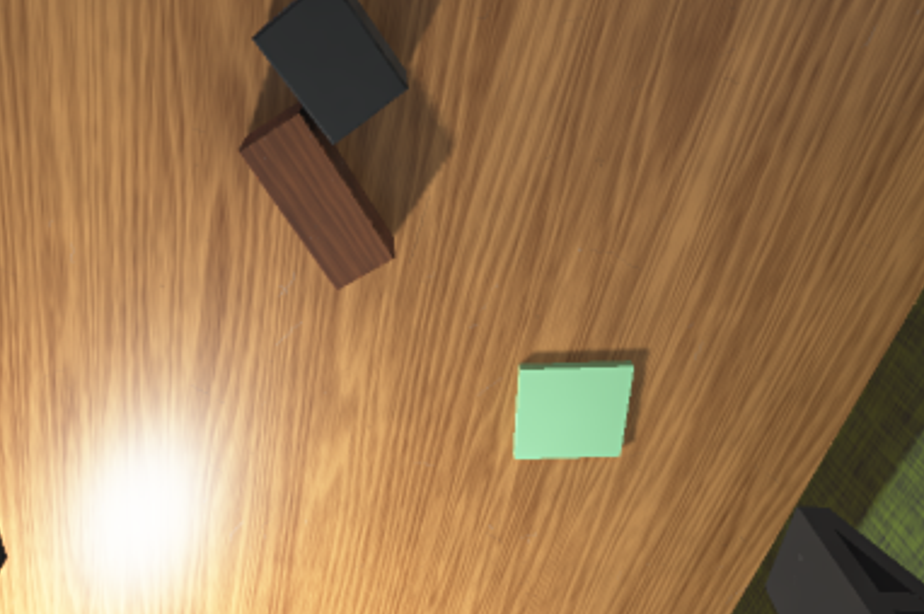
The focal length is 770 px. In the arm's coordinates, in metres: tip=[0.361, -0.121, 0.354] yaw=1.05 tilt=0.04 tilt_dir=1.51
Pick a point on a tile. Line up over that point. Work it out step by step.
Tile: at (572, 409)
Going straight down, the gripper lands at: (378, 94)
Error right in the picture: about 0.131 m
Error up in the picture: about -0.206 m
Picture right, in the arm's axes = (cos(yaw), sin(yaw)) = (cos(1.05), sin(1.05)) = (0.498, 0.867)
Picture up, in the arm's axes = (-sin(yaw), cos(yaw)) = (-0.867, 0.498)
Move = error right * picture right + error up * picture up = 0.131 * (0.498, 0.867) + (-0.206) * (-0.867, 0.498) = (0.244, 0.011) m
New position = tip + move = (0.361, -0.121) + (0.244, 0.011) = (0.605, -0.110) m
Length of the move = sqrt(0.244^2 + 0.011^2) = 0.244 m
Lined up before moving (within 0.02 m)? 0.244 >= 0.02, so no
